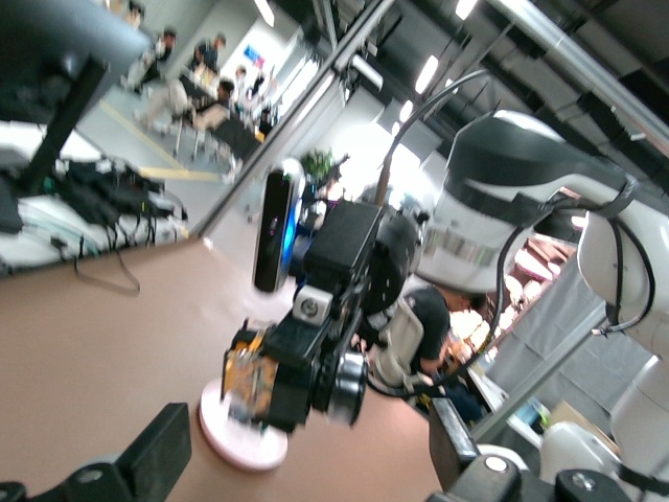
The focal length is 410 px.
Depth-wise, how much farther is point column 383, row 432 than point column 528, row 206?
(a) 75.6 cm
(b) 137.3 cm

(a)

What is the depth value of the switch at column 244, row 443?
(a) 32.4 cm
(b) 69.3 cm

(b)

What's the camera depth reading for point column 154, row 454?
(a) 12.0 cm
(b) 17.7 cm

(a)

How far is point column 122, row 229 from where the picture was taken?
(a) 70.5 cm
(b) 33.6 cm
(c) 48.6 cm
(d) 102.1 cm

(d)

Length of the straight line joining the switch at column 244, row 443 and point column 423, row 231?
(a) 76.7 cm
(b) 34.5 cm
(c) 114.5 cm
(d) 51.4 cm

(d)

